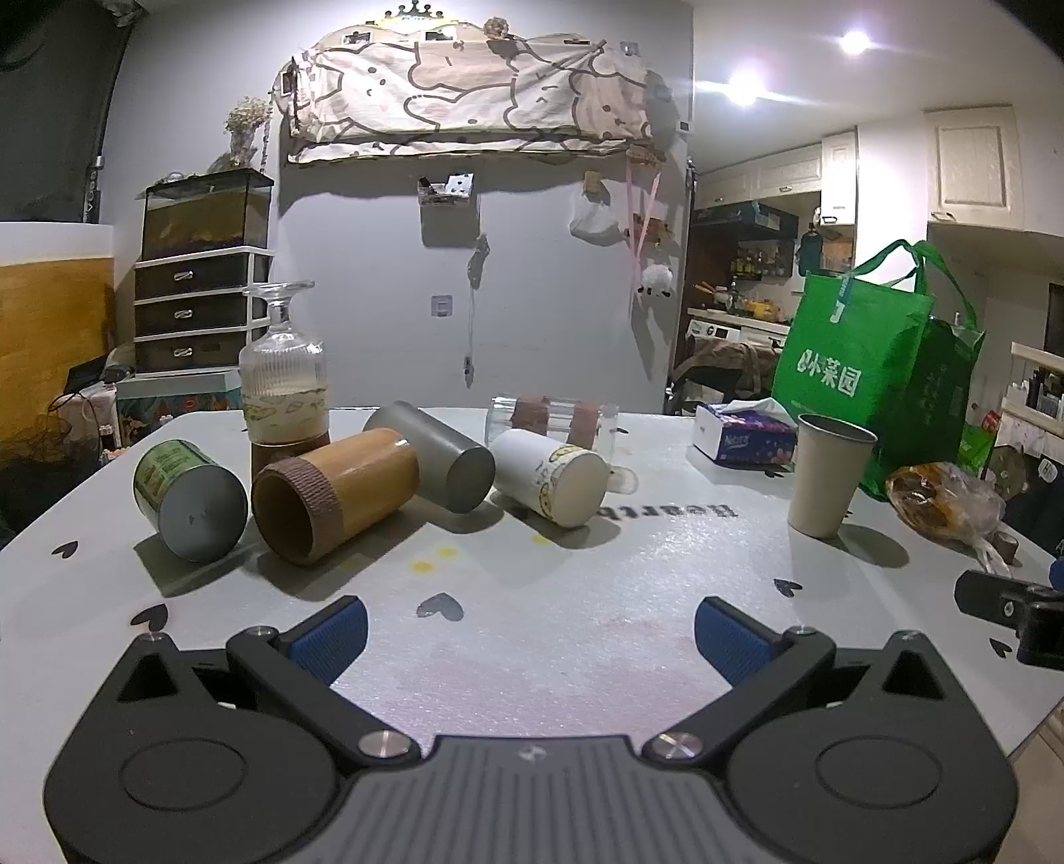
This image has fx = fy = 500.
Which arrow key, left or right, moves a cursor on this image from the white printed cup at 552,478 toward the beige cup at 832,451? right
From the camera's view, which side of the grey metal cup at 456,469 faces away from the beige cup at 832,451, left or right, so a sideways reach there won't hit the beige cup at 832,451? left
